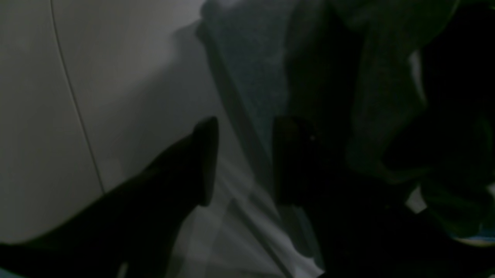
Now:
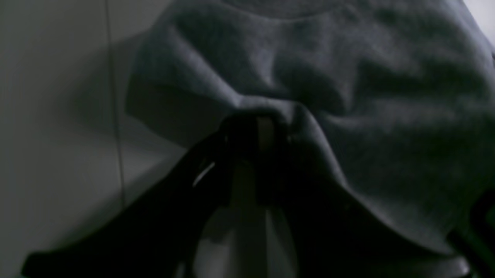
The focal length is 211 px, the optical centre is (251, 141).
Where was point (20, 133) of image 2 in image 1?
out of view
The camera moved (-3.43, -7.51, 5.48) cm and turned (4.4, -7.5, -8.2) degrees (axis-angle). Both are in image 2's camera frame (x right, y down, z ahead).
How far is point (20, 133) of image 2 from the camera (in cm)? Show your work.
Match in image 1: out of view, so can't triangulate
Depth by eye ≈ 8.6 cm
